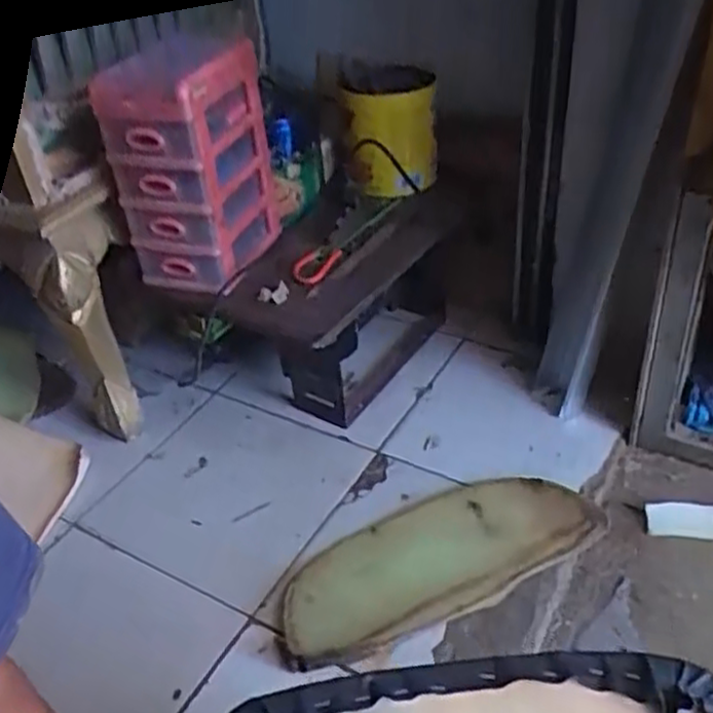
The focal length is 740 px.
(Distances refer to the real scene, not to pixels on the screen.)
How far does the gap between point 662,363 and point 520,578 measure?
0.345m

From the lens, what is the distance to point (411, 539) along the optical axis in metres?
0.902

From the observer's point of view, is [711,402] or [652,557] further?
[711,402]

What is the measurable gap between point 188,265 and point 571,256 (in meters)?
0.509

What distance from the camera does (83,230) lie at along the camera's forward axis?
89.2 cm

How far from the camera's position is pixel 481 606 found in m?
0.834

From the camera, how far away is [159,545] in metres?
0.931

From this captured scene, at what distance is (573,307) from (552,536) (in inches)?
13.56

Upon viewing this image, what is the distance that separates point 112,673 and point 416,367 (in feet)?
1.905

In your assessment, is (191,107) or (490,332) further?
(490,332)

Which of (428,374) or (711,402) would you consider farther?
(428,374)

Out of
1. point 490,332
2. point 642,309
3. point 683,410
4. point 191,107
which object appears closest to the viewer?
point 191,107

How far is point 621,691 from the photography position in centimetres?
51.4

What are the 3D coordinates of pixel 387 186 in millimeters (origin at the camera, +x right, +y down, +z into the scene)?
(44, -240, 1048)

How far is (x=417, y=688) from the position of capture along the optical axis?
20.06 inches

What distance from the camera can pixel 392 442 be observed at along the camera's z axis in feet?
3.348

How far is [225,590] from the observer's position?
0.867 m

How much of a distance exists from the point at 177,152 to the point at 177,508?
0.455 metres

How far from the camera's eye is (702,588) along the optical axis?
2.761 feet

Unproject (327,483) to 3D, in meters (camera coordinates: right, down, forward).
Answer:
(-0.039, 0.168, 0.981)

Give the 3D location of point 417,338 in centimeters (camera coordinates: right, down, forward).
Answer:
(9.7, -2.9, 117.6)

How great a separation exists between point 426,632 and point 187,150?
0.591 meters

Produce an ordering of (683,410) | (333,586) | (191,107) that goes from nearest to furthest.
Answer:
(191,107)
(333,586)
(683,410)
